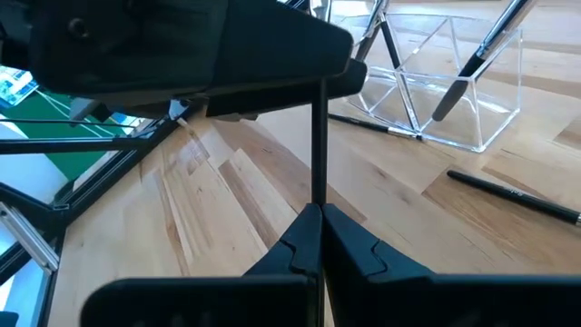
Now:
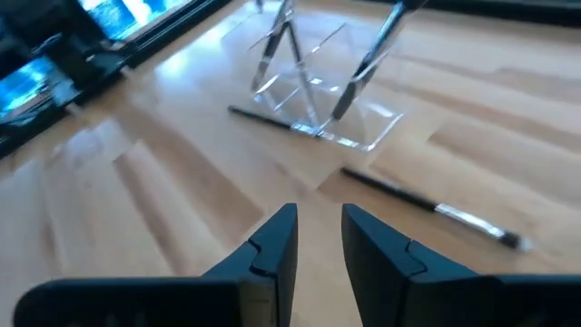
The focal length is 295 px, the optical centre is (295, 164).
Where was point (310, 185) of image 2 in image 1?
[413, 190]
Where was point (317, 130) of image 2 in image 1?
[417, 131]
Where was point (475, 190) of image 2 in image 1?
out of view
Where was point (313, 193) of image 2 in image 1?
[418, 198]
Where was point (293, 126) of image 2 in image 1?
[391, 129]
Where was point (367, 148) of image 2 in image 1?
[478, 149]
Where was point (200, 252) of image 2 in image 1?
hidden
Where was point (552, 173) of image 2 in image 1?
out of view
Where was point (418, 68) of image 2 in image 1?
[537, 55]
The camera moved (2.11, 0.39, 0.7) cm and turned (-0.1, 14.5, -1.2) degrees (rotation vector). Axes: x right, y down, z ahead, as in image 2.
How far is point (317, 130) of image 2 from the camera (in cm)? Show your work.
In image 1: (417, 131)
Lens distortion: small
Without the rotation = (417, 131) rotated by (0.1, -14.5, 1.2) degrees = (337, 134)
Parallax in x = 337 - 317 = 20 px
Pixels from centre = 337 - 295 = 42 px
Depth = (focal length × move right - pixels from centre × move ahead) / parallax = (295 × 2.11 - 42 × 0.7) / 20 = (622.45 - 29.4) / 20 = 593.05 / 20 = 29.7 cm
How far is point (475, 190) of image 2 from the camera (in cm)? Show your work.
In image 1: out of view, so can't triangulate
Depth by eye ≈ 20.9 cm
